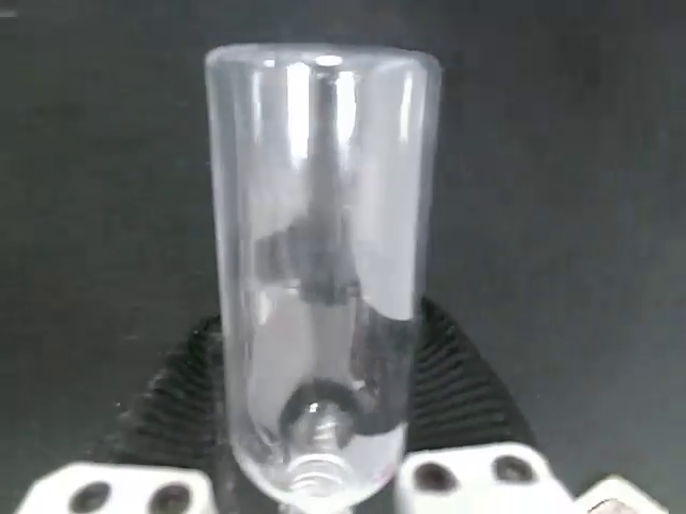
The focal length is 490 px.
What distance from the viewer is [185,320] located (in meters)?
0.132

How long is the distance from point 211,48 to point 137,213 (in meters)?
0.042

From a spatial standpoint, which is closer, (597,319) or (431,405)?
(431,405)

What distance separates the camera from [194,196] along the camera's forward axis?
117mm

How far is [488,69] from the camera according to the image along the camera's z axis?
0.119m

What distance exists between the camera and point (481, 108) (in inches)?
4.85

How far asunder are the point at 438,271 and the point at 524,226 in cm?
2.8

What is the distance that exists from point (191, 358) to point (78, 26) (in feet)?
0.232

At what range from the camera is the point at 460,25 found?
11.2cm

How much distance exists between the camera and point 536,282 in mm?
155

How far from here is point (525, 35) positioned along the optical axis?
0.117 metres

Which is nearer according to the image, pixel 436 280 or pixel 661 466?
pixel 436 280

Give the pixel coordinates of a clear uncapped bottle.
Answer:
[322, 245]

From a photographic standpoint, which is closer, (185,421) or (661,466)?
(185,421)

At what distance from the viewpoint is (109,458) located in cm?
7.9

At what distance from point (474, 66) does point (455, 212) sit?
38mm

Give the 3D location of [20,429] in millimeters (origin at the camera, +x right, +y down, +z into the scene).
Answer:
(-89, 50, 137)

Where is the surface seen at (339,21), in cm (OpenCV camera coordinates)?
(0.1, -5.0, 10.6)
